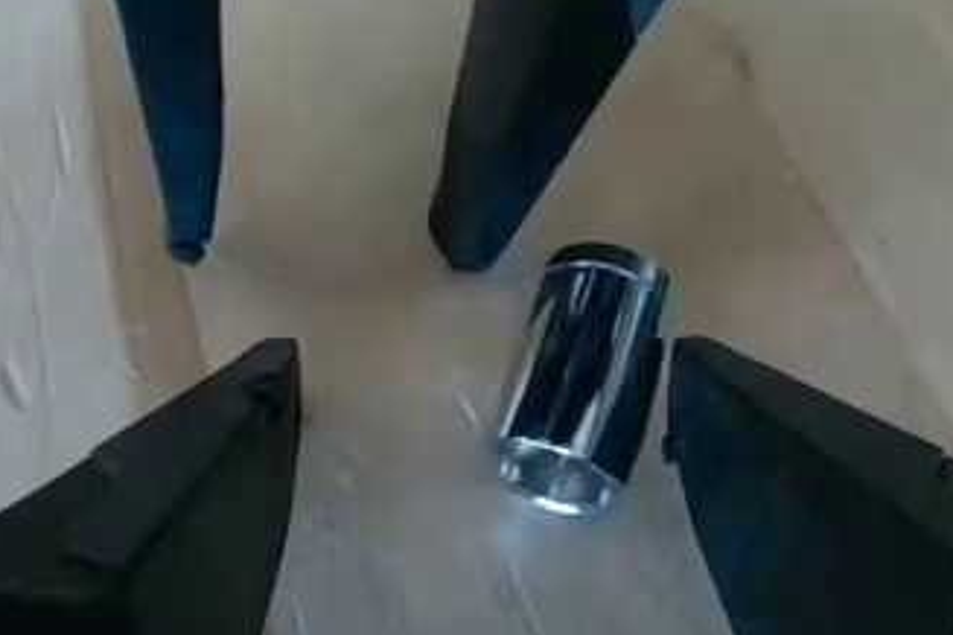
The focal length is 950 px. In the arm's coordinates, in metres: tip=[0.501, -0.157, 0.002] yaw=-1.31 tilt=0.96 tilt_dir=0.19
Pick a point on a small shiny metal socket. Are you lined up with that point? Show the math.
Small shiny metal socket: pixel (581, 380)
Where the gripper would land if lowered straight down: (498, 382)
Error right in the picture ~ 0.008 m
Error up in the picture ~ -0.002 m
Picture right, in the arm's axes = (cos(yaw), sin(yaw)) = (cos(-1.31), sin(-1.31)) = (0.258, -0.966)
Picture up, in the arm's axes = (-sin(yaw), cos(yaw)) = (0.966, 0.258)
Move = error right * picture right + error up * picture up = 0.008 * (0.258, -0.966) + (-0.002) * (0.966, 0.258) = (0.000, -0.008) m
New position = tip + move = (0.501, -0.157) + (0.000, -0.008) = (0.501, -0.165) m
Distance to move = sqrt(0.000**2 + (-0.008)**2) = 0.008 m
Lined up (within 0.02 m)? 0.008 < 0.02, so yes
